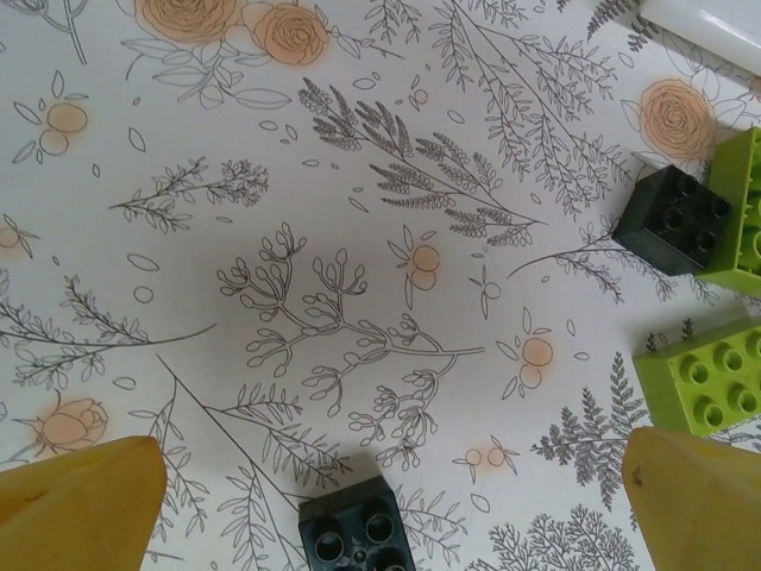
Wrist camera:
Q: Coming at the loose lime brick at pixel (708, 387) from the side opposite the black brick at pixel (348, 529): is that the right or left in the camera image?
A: right
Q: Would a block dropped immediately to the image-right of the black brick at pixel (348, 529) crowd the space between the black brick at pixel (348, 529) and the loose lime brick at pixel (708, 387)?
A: yes
